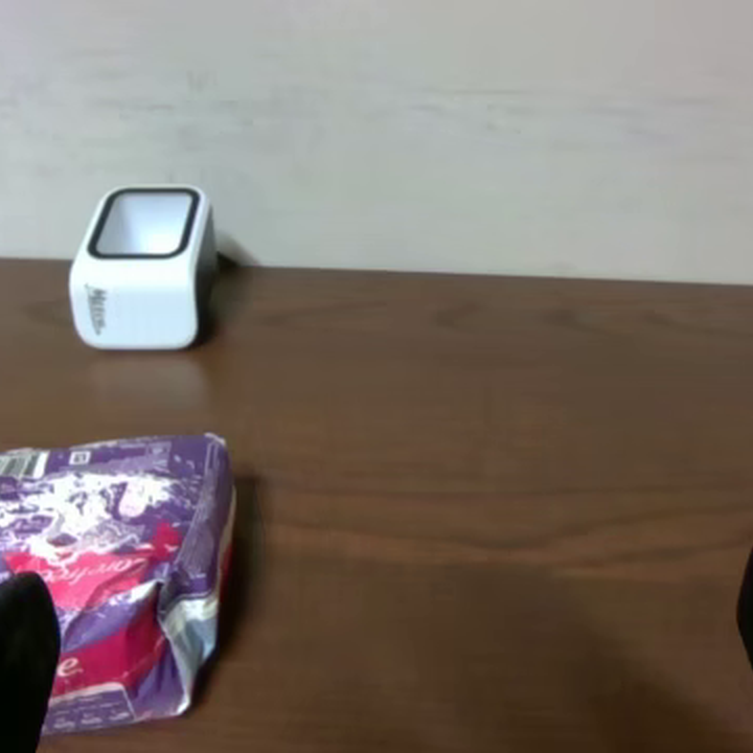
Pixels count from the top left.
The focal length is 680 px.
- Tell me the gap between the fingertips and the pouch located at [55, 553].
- 182 millimeters.
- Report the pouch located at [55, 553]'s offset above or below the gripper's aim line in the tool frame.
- Down 83 millimeters.
